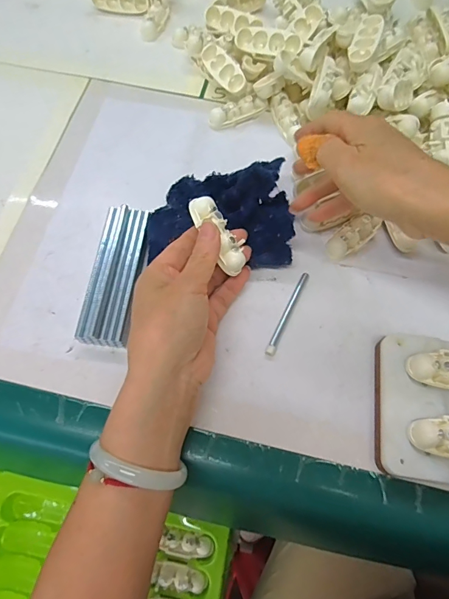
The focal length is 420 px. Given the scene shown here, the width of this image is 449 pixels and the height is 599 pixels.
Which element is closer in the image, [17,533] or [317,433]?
[317,433]

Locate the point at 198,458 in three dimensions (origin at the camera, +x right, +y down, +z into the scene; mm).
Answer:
(-19, 113, 296)

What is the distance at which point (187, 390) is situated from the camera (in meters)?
0.257

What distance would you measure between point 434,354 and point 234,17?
1.283 feet

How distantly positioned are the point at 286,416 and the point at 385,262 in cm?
16.0

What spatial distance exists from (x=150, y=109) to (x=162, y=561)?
1.490 feet

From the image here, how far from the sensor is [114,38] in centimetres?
46.2

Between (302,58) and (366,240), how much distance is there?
17.9cm

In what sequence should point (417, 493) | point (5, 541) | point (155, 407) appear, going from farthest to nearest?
point (5, 541)
point (417, 493)
point (155, 407)

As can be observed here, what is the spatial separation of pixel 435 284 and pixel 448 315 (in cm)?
2.8

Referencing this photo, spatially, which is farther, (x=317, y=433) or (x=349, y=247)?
(x=349, y=247)

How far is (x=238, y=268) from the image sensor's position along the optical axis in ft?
1.015

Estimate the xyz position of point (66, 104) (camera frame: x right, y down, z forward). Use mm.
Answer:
(-160, -198, 421)

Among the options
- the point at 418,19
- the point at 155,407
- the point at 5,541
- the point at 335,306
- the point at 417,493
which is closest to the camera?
the point at 155,407

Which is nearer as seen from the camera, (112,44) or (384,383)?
(384,383)

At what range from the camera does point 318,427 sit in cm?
30.2

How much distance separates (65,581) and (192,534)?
0.218 meters

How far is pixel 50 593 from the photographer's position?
0.228 m

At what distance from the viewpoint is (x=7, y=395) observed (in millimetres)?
304

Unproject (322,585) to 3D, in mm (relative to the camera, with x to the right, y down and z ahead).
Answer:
(93, 271, 393)

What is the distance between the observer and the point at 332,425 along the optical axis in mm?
303

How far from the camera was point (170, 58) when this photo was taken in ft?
1.477

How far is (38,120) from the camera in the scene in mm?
413
